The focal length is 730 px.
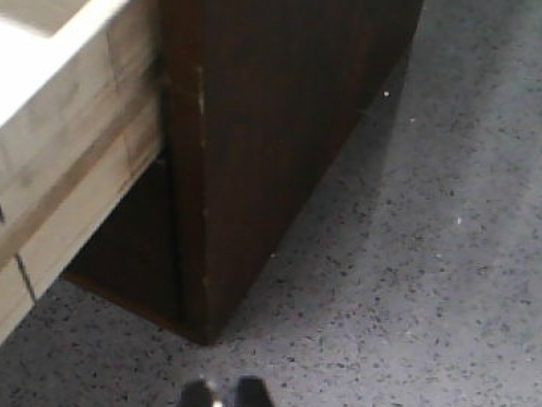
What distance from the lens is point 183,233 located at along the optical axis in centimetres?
25.7

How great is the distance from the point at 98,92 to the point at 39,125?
0.022m

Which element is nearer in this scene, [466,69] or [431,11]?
[466,69]

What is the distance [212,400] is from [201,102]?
12.1 centimetres

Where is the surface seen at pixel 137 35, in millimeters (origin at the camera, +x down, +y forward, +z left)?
(-44, 194, 35)

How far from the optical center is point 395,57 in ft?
1.438

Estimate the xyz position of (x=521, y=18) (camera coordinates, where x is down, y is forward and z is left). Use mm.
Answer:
(-117, 485, -158)

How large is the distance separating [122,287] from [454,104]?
224 millimetres

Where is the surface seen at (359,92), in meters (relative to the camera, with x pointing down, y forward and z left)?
(-0.057, 0.387, -0.046)

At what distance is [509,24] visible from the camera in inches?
18.89

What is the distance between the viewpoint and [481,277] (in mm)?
349

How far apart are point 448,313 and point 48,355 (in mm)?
178

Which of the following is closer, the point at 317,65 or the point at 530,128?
the point at 317,65

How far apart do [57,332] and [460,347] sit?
177 millimetres

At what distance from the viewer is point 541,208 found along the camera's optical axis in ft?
1.243

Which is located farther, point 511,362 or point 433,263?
point 433,263

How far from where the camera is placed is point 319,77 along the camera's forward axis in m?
0.306

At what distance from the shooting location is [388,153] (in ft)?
1.314

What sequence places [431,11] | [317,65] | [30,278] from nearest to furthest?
[30,278] → [317,65] → [431,11]

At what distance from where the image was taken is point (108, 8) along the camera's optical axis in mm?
183

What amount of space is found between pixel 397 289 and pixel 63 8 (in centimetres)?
19.0

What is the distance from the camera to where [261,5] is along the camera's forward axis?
22.3 cm

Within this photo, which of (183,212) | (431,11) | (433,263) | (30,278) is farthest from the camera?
(431,11)
